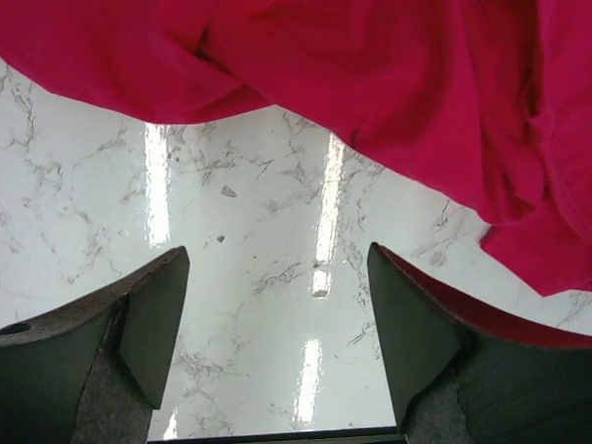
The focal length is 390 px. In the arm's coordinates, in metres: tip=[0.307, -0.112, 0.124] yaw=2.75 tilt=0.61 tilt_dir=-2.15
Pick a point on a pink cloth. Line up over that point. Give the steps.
Pink cloth: pixel (458, 91)
Where the gripper would land: (255, 188)
Gap right in the picture ≈ 0.112 m
Gap up in the picture ≈ 0.061 m
Picture right, in the arm's axes = (cos(yaw), sin(yaw)) = (cos(2.75), sin(2.75)) = (-0.924, 0.382)
Picture up, in the arm's axes = (-sin(yaw), cos(yaw)) = (-0.382, -0.924)
Move = gap right × picture right + gap up × picture up = 0.112 × (-0.924, 0.382) + 0.061 × (-0.382, -0.924) = (-0.127, -0.014) m
Goal = tip + move = (0.307, -0.112) + (-0.127, -0.014) = (0.180, -0.126) m
Distance to move = √((-0.127)² + (-0.014)²) = 0.128 m
Lined up to begin with (within 0.02 m)? 0.128 ≥ 0.02, so no
